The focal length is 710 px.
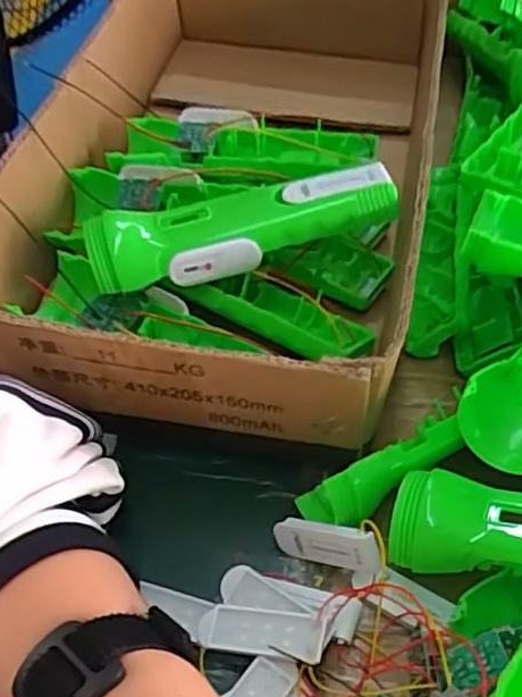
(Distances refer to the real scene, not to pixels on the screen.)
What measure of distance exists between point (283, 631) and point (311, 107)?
434mm

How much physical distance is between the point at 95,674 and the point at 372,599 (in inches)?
5.42

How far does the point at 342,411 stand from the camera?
0.33 m

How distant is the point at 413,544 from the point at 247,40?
0.50m

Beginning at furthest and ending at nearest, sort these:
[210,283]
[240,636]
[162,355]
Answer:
[210,283] → [162,355] → [240,636]

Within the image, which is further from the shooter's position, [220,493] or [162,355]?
[220,493]

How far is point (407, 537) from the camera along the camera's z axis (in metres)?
0.29

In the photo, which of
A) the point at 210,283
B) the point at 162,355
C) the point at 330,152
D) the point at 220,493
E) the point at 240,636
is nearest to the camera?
the point at 240,636

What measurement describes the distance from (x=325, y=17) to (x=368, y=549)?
48.1 cm

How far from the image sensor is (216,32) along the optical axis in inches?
25.84

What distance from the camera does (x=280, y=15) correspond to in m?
0.64

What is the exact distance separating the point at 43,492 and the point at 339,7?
488 millimetres

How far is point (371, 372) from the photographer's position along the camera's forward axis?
300 millimetres

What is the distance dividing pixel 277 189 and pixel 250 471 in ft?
0.50

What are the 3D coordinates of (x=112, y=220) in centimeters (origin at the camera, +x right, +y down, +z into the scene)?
(-7.4, -6.0, 39.4)

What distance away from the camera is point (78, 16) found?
33.12 inches

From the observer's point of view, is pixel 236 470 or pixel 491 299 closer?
pixel 236 470

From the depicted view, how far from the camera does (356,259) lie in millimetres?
450

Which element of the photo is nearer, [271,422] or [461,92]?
[271,422]

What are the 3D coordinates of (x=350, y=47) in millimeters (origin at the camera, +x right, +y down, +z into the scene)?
(77, -236, 642)

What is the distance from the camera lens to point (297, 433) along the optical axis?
343mm

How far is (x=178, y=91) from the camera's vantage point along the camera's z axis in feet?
2.00

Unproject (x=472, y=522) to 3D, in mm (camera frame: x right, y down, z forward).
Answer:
(90, 74, 285)
